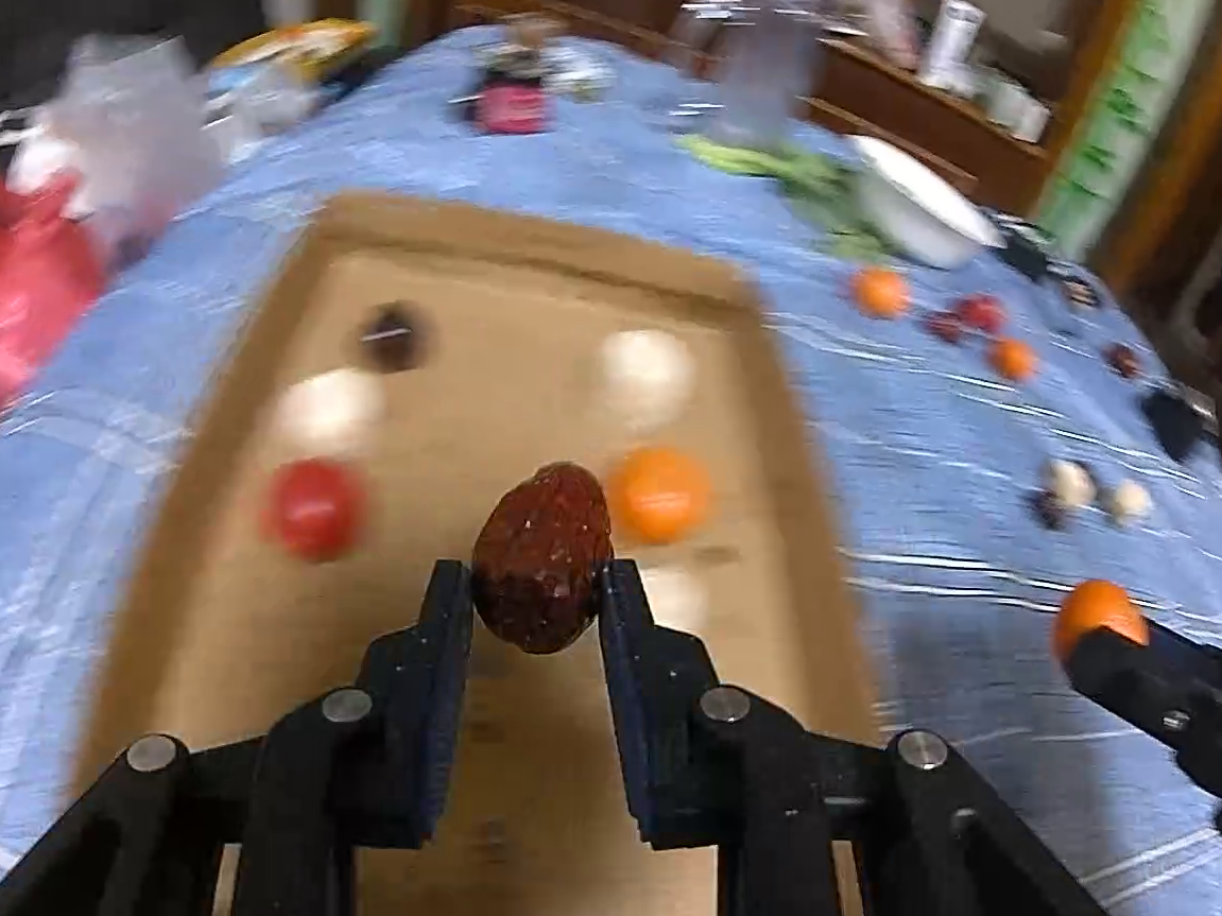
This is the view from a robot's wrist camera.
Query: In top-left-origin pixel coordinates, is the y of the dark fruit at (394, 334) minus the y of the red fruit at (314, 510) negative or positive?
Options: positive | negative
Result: negative
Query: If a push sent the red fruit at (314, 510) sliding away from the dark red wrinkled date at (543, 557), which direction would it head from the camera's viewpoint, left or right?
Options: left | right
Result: left
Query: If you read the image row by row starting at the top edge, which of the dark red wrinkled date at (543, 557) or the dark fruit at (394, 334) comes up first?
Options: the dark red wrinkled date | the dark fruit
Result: the dark fruit
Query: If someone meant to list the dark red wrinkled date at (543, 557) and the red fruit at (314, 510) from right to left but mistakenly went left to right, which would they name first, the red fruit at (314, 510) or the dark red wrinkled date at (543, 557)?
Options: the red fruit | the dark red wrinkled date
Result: the red fruit
